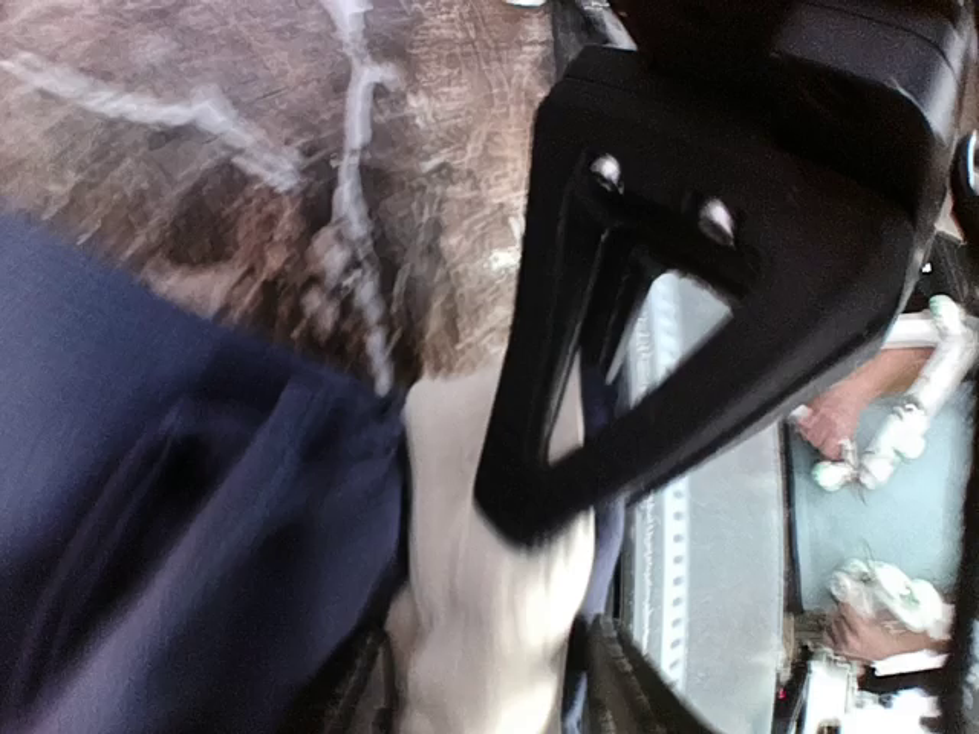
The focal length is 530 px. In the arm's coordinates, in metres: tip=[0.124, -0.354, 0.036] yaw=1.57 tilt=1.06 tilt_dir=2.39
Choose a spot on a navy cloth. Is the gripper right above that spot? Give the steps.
Navy cloth: pixel (202, 482)
Going straight down, the gripper lands at: (488, 647)
Error right in the picture: about -0.048 m
Error up in the picture: about 0.031 m
Picture right, in the arm's axes = (cos(yaw), sin(yaw)) = (cos(1.57), sin(1.57)) = (0.001, 1.000)
Picture up, in the arm's axes = (-sin(yaw), cos(yaw)) = (-1.000, 0.001)
Move = error right * picture right + error up * picture up = -0.048 * (0.001, 1.000) + 0.031 * (-1.000, 0.001) = (-0.031, -0.048) m
Target = tip + move = (0.124, -0.354) + (-0.031, -0.048) = (0.093, -0.402) m
Length of the move = sqrt((-0.031)^2 + (-0.048)^2) = 0.057 m
Lined up (within 0.02 m)? 0.057 >= 0.02, so no
